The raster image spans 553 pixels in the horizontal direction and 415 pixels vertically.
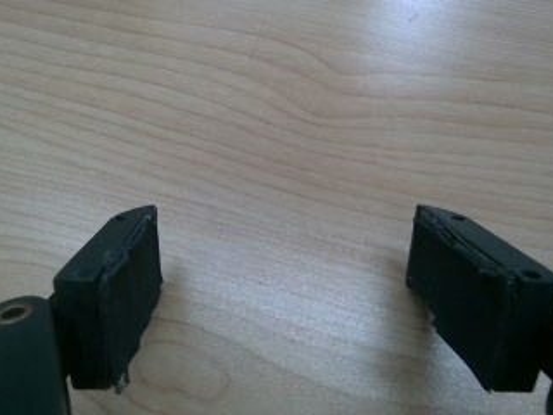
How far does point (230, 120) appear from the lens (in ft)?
0.46

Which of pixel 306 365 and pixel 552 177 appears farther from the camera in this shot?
pixel 552 177

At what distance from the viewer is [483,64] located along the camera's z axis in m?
0.16

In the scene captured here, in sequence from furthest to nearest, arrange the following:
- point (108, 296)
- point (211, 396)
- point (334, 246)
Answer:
point (334, 246) > point (211, 396) > point (108, 296)

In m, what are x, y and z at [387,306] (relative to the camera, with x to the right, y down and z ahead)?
(0.032, 0.028, 0.110)

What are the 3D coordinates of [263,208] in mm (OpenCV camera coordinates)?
(-5, 0, 124)

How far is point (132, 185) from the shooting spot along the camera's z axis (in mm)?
126

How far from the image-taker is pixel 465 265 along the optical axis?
74mm

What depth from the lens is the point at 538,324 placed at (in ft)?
0.22

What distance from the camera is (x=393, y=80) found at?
15.4 centimetres

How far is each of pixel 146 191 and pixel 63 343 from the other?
0.226 ft

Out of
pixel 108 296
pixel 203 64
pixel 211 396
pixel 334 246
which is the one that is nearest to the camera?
pixel 108 296

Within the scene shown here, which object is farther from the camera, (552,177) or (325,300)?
(552,177)

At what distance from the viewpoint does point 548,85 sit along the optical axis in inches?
6.13

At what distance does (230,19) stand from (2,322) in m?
0.15

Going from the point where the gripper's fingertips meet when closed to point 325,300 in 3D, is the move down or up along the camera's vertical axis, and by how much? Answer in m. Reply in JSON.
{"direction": "down", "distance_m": 0.020}

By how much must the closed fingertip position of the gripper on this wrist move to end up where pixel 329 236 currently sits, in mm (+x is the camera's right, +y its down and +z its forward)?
(15, 3, 7)

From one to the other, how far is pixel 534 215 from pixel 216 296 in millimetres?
105

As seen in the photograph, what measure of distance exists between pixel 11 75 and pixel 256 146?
11.1cm

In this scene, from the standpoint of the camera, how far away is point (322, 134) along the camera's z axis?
0.458 feet

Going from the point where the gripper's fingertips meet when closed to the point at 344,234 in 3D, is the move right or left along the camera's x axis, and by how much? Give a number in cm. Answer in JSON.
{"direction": "right", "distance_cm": 2.0}

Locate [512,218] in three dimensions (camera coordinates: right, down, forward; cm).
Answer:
(7.6, 0.4, 12.6)

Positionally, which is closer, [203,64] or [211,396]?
[211,396]

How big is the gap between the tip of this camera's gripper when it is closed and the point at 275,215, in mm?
11

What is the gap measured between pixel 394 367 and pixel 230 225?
62 millimetres

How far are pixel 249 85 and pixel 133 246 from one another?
95 mm

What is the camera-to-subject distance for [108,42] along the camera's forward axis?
16.1 cm
